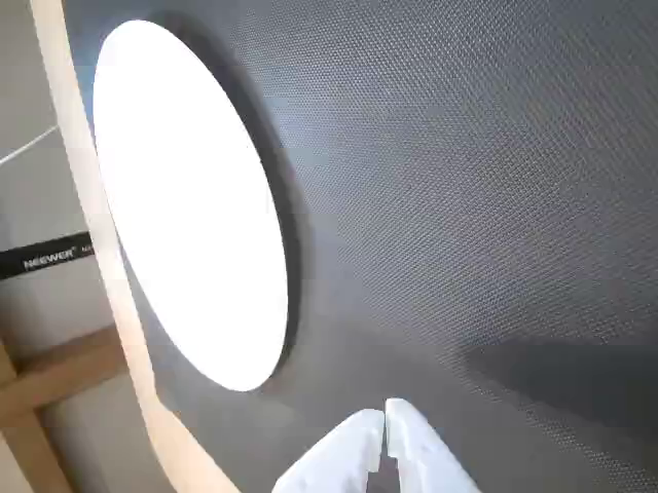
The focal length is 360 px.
From this vantage point, how far off is the spot at pixel column 342, row 240? I need it in inches. A rough figure will do. Just the number.

4

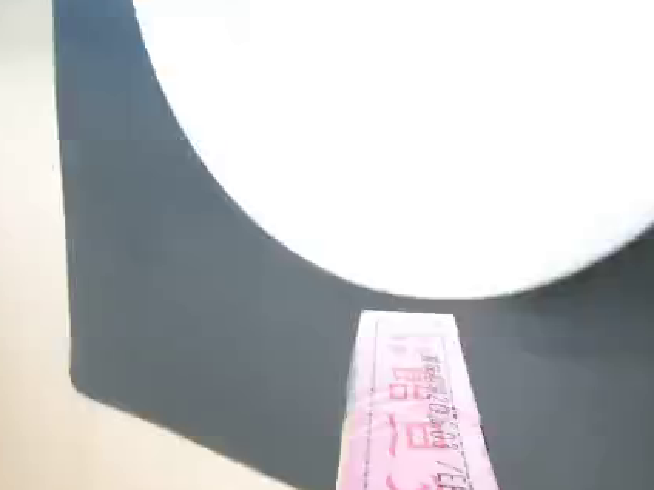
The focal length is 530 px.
From this vantage point, how far off is the spot at pixel column 542, row 393? I need it in inches. A rough figure will do. Just the number.

7

